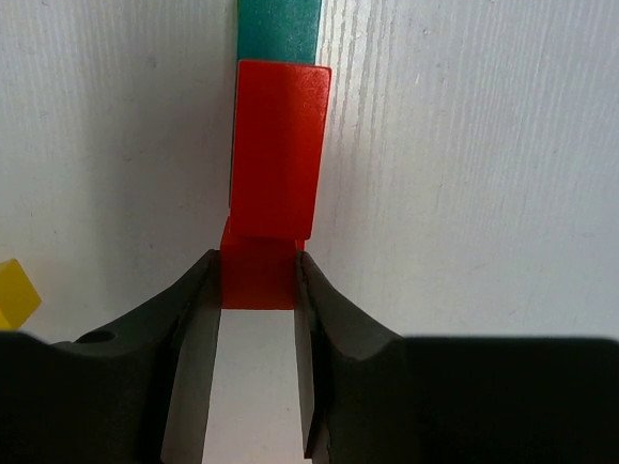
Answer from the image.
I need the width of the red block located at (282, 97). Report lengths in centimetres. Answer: 2.4 cm wide.
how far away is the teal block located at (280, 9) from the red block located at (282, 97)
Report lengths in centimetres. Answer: Roughly 3.4 cm.
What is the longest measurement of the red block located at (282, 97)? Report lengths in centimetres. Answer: Around 4.8 cm long.
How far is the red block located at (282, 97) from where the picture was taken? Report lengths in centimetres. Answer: Looks like 11.0 cm.
